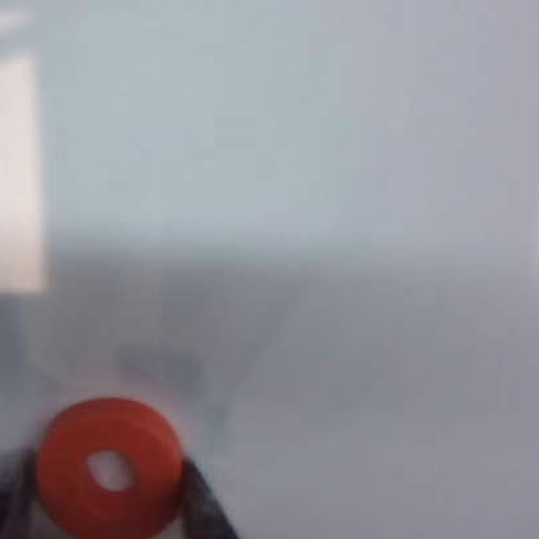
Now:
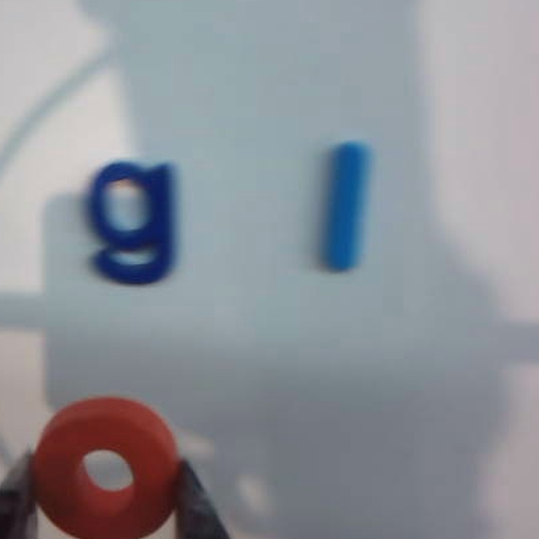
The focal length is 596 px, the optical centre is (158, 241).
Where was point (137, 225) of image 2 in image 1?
out of view
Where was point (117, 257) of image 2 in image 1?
out of view
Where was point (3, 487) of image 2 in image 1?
on the gripper
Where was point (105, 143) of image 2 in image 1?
out of view
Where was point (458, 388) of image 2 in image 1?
out of view
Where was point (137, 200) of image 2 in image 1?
out of view
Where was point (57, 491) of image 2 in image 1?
on the gripper
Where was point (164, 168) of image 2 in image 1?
out of view
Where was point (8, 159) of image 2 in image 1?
out of view
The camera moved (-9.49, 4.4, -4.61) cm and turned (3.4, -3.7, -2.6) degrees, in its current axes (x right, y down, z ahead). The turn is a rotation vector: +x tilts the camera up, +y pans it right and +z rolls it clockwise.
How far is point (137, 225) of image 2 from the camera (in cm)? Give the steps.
Match in image 1: out of view, so can't triangulate
Depth by eye ≈ 15.7 cm
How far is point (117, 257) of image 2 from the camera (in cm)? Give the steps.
Match in image 1: out of view, so can't triangulate
Depth by eye ≈ 16.0 cm
